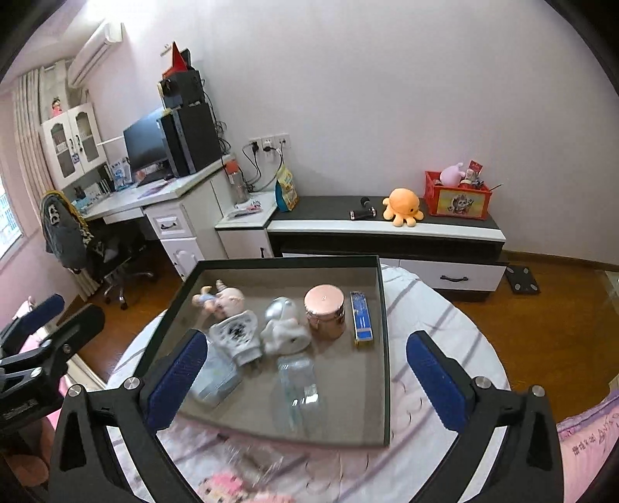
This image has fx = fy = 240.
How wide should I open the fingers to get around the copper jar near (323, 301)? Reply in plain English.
Maybe 4.3 cm.
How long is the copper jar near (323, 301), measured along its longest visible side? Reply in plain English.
It's 6.5 cm long.
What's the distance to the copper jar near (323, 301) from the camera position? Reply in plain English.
I'd say 26.5 cm.
